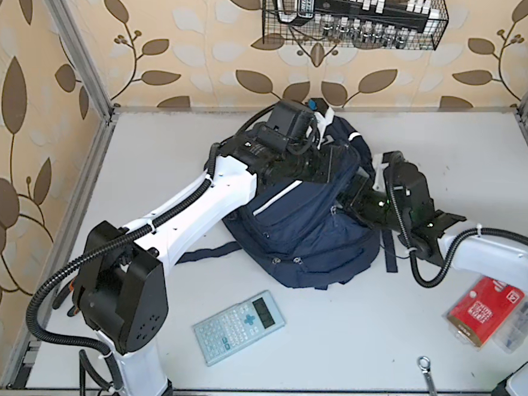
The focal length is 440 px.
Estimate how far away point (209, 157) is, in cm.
57.9
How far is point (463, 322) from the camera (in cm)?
85.4
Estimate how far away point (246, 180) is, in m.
0.582
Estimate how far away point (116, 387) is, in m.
0.588
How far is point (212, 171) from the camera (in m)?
0.563
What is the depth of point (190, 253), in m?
0.940
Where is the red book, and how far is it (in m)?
(486, 306), 0.866 m
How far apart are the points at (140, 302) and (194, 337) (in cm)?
43.7
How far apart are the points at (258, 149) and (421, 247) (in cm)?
29.2
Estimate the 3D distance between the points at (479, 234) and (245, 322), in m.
0.476
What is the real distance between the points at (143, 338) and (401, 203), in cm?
42.7
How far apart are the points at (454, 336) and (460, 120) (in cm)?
60.6
